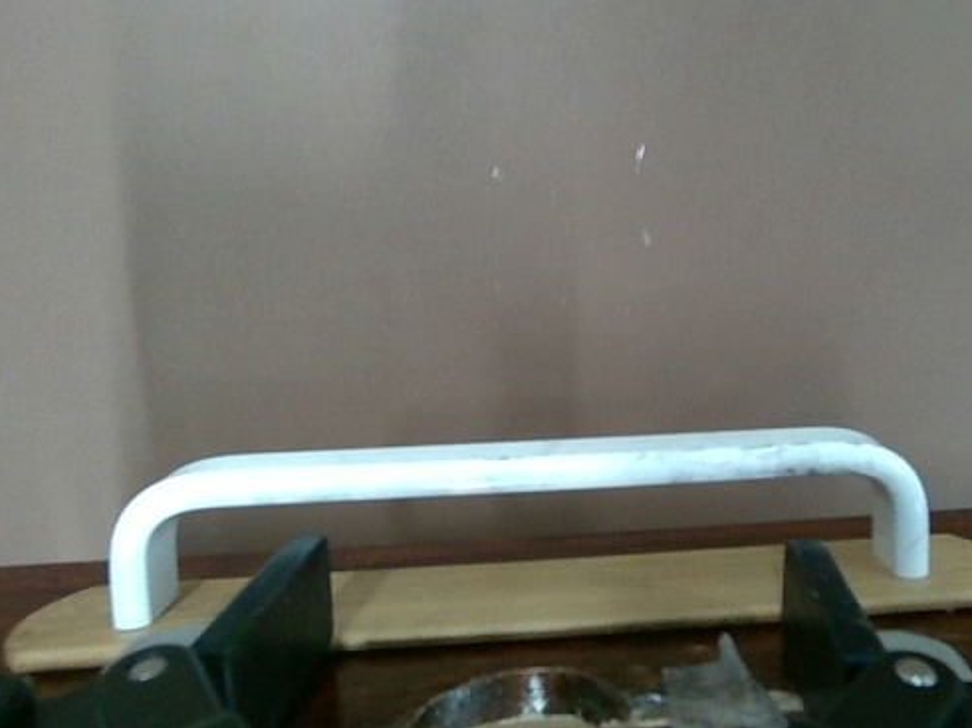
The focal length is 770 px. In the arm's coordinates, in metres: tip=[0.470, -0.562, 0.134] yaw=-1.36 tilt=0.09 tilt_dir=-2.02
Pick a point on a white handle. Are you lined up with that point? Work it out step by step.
White handle: at (520, 475)
Going straight down, the gripper lands at: (552, 398)
Error right in the picture ≈ -0.007 m
Error up in the picture ≈ 0.020 m (measured parallel to the ground, though from here the point appears below the landing spot)
Picture right, in the arm's axes = (cos(yaw), sin(yaw)) = (cos(-1.36), sin(-1.36)) = (0.209, -0.978)
Picture up, in the arm's axes = (-sin(yaw), cos(yaw)) = (0.978, 0.209)
Move = error right × picture right + error up × picture up = -0.007 × (0.209, -0.978) + 0.020 × (0.978, 0.209) = (0.018, 0.011) m
New position = tip + move = (0.470, -0.562) + (0.018, 0.011) = (0.488, -0.551) m
Length of the move = √(0.018² + 0.011²) = 0.021 m
Lined up (within 0.02 m)? 0.021 ≥ 0.02, so no
